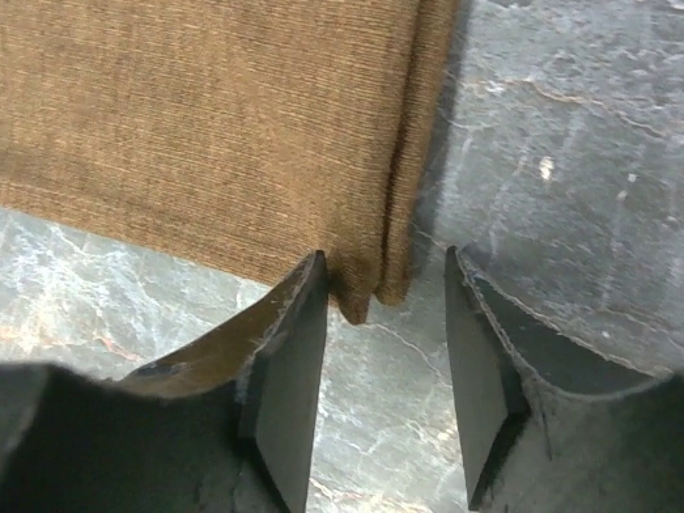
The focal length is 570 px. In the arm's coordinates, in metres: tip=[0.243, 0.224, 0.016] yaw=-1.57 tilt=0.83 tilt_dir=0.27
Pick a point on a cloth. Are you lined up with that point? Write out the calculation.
Cloth: at (143, 58)
Where the gripper would land if lowered straight down: (392, 260)
Gap right in the picture ~ -0.079 m
Gap up in the picture ~ 0.058 m
Picture right, in the arm's axes = (cos(yaw), sin(yaw)) = (cos(-1.57), sin(-1.57)) = (0.001, -1.000)
Picture up, in the arm's axes = (-sin(yaw), cos(yaw)) = (1.000, 0.001)
Move = gap right * picture right + gap up * picture up = -0.079 * (0.001, -1.000) + 0.058 * (1.000, 0.001) = (0.058, 0.079) m
New position = tip + move = (0.243, 0.224) + (0.058, 0.079) = (0.301, 0.303) m
Length of the move = sqrt(0.058**2 + 0.079**2) = 0.098 m
Lined up (within 0.02 m)? 0.098 >= 0.02, so no
